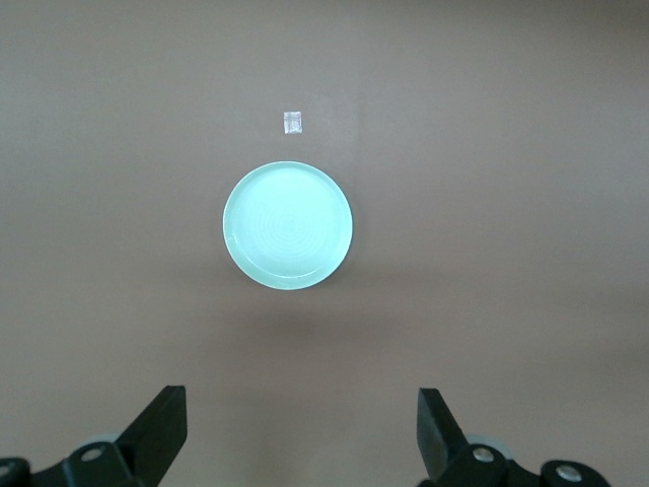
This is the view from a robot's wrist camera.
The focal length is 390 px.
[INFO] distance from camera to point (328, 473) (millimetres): 647
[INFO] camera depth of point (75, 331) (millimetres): 600
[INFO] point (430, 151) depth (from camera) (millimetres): 562
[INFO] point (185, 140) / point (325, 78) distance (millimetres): 215
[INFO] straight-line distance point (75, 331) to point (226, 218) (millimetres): 299
